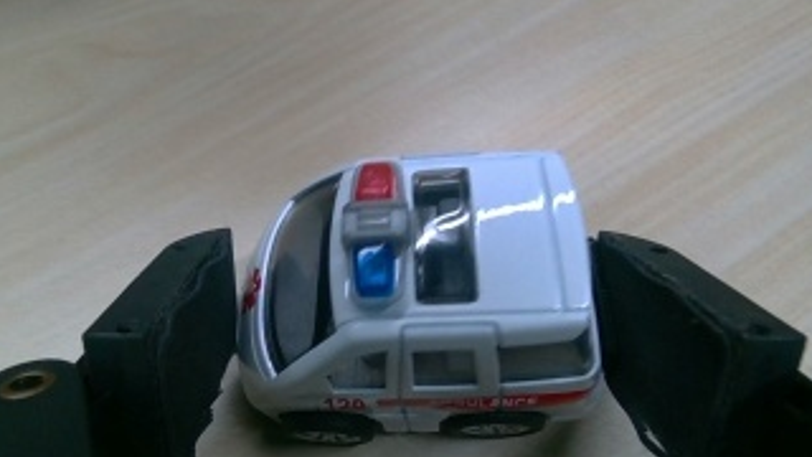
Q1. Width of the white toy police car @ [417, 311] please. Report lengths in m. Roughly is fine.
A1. It's about 0.05 metres across.

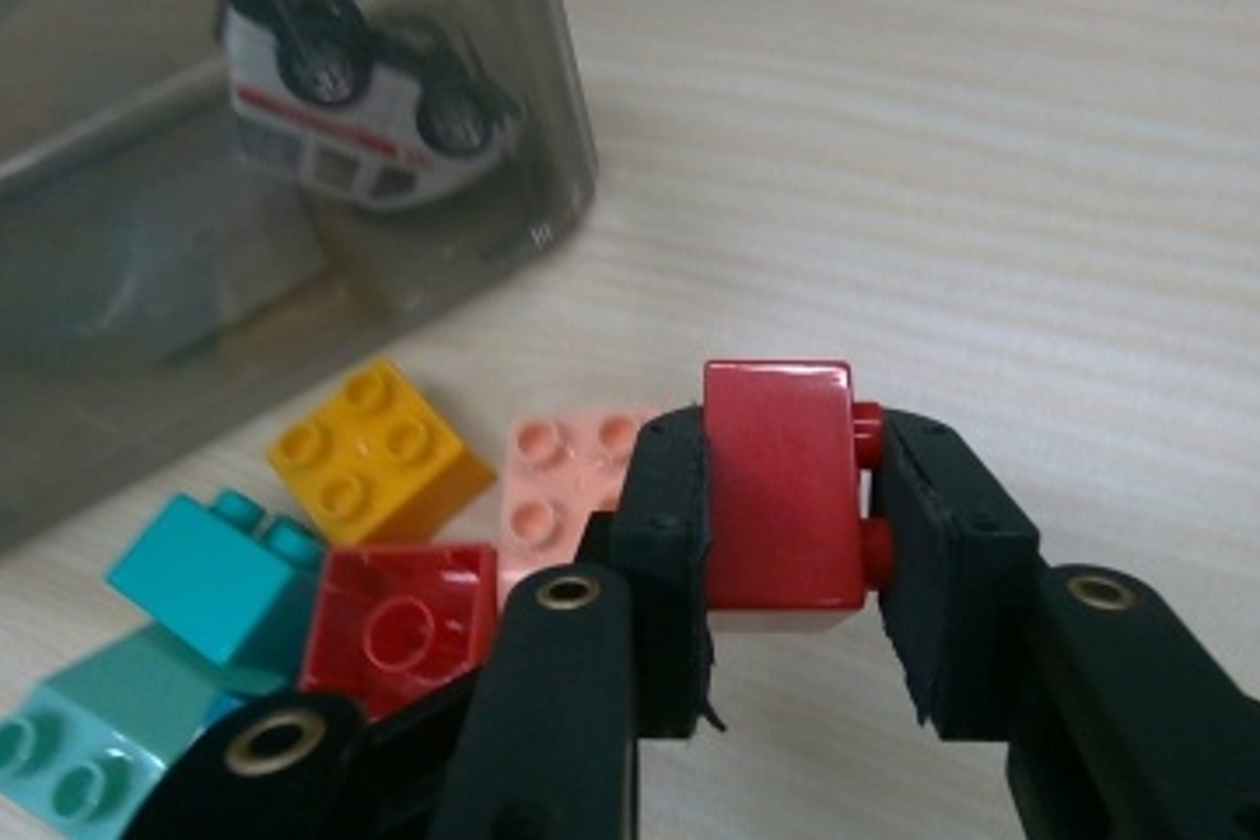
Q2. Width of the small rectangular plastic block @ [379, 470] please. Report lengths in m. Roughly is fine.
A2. It's about 0.03 metres across.

